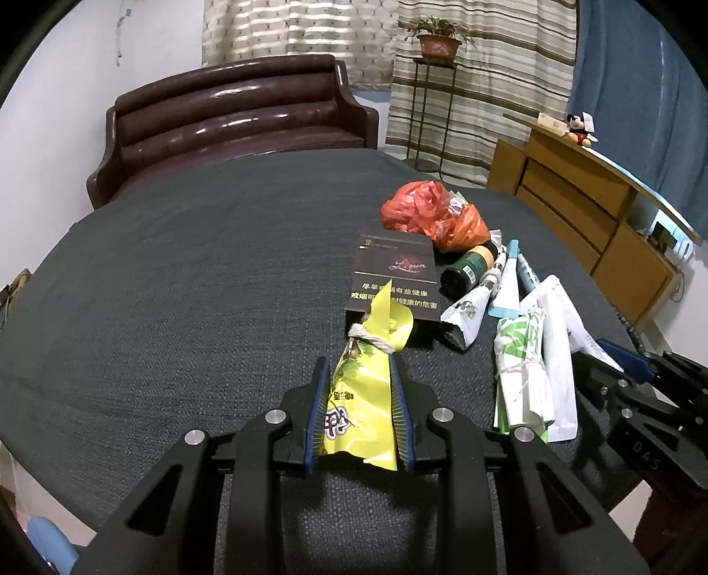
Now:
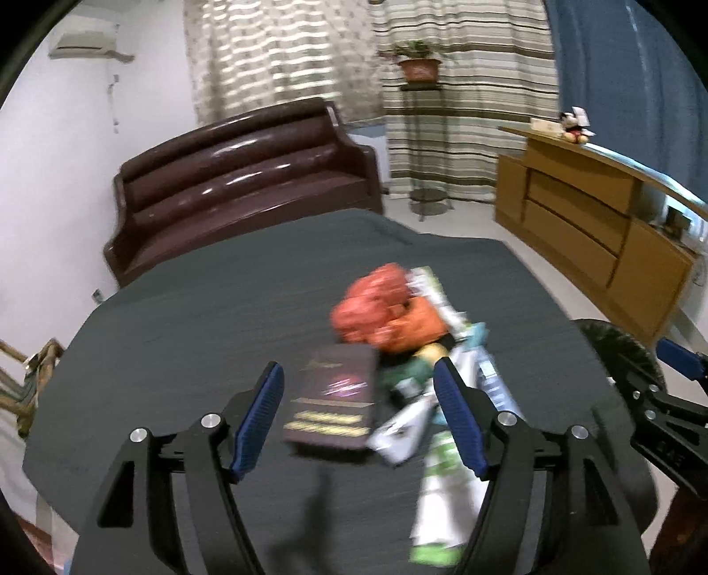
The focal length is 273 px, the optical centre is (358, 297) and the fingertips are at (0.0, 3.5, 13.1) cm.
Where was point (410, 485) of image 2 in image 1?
[480, 370]
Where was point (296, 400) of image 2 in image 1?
[358, 272]
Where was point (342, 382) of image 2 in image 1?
[402, 261]
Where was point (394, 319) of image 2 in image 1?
[443, 220]
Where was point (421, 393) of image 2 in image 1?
[478, 285]
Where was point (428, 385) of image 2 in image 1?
[484, 277]
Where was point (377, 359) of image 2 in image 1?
[431, 249]
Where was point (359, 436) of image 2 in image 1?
[431, 309]
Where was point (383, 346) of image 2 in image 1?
[438, 238]
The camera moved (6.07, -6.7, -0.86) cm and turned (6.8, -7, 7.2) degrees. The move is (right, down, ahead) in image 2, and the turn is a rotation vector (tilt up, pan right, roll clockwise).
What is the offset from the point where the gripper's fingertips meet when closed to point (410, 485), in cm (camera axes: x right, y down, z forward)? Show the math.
Match in image 1: (480, 370)
Lens distortion: significant, but it mostly cancels in the depth
Without the rotation = (480, 370) rotated by (-6.8, 7, -7.2) degrees = (540, 392)
Shift in x = 540 - 410 = 130 px
Pixels from centre = 540 - 358 = 182 px
Depth = (focal length * move right - pixels from centre * move ahead) / shift = (273 * 6.07 - 182 * (-0.86)) / 130 = (1657.11 - (-156.52)) / 130 = 1813.63 / 130 = 14.0 cm
Right of the camera: about 3.2 cm
Down from the camera: about 11.9 cm
From the fingertips = (right, down, depth) - fingertips = (3.2, 11.9, 14.0) - (0.0, 3.5, 13.1) = (3.2, 8.4, 0.9) cm
If I closed now, would that point be between the fingertips? no
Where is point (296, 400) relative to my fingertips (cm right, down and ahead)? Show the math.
Match in image 1: (358, 272)
Lens distortion: too large to triangulate
Estimated depth: about 17.5 cm
Right of the camera: about -4.3 cm
Down from the camera: about 7.1 cm
From the fingertips = (right, down, depth) - fingertips = (-4.3, 7.1, 17.5) - (0.0, 3.5, 13.1) = (-4.3, 3.6, 4.4) cm
If I closed now, would that point be between the fingertips? no
